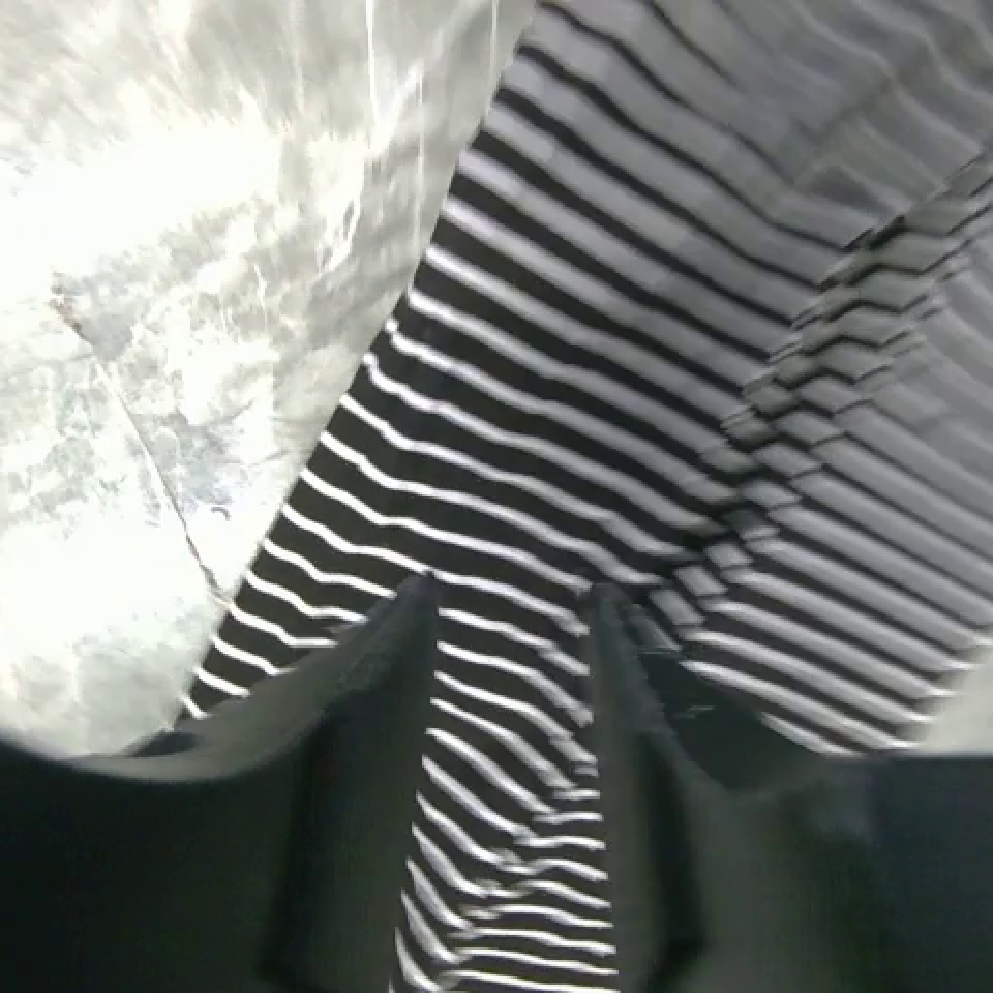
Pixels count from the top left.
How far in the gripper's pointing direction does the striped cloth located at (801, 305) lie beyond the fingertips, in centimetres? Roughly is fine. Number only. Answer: 8
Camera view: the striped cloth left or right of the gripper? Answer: right
